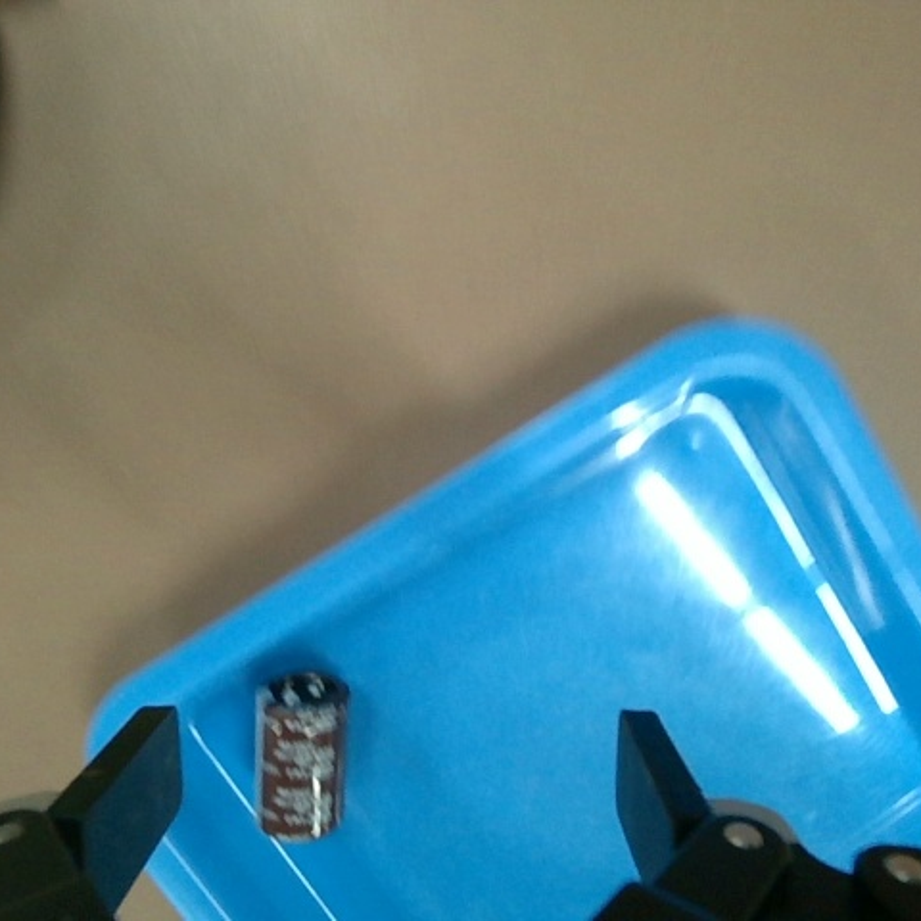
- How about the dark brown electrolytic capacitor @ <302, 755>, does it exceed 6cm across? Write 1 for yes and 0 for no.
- 0
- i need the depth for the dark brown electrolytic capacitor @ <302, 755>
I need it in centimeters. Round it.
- 23cm
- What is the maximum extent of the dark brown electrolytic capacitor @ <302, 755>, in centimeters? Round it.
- 5cm
